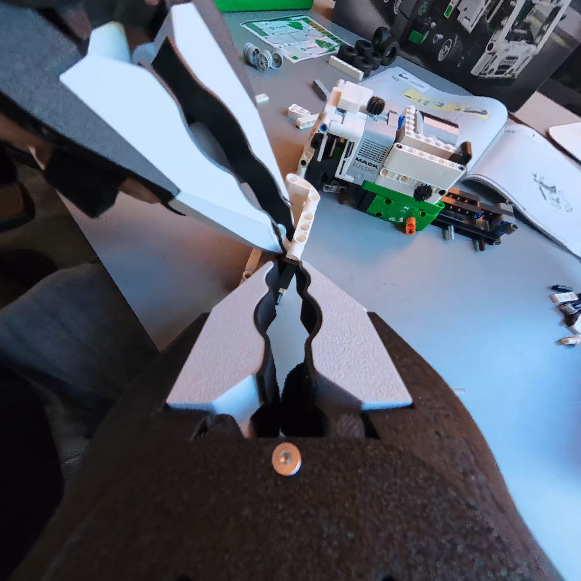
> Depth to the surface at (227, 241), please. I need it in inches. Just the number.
7.5
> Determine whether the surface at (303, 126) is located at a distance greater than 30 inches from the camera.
no
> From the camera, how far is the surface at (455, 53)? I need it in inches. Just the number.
15.1
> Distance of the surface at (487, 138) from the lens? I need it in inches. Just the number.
12.1
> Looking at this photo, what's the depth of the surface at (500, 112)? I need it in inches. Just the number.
13.0
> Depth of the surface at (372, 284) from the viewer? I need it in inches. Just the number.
7.7
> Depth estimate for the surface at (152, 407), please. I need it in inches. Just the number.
2.5
